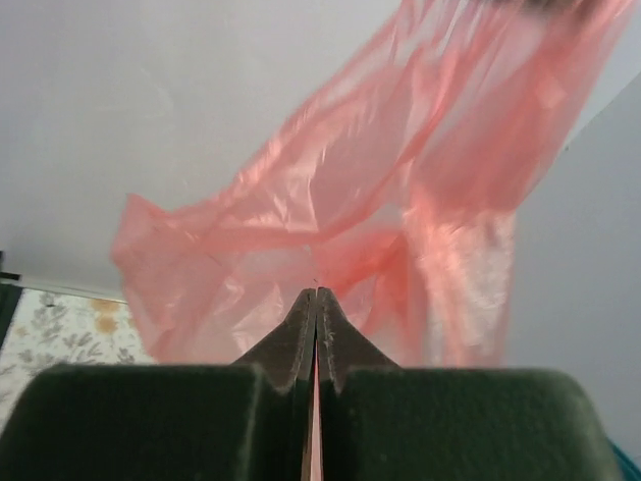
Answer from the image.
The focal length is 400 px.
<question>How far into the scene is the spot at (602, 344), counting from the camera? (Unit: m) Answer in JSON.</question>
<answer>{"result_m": 0.58}</answer>
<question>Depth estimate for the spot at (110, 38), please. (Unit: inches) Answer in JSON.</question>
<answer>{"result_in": 16}</answer>
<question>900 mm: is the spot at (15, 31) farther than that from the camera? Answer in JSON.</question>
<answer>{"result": false}</answer>
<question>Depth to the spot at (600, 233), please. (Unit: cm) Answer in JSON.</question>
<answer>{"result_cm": 62}</answer>
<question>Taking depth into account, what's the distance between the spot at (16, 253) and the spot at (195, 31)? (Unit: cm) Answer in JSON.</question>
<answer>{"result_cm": 39}</answer>
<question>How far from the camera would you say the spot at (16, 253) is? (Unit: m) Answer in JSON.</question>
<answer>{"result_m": 0.55}</answer>
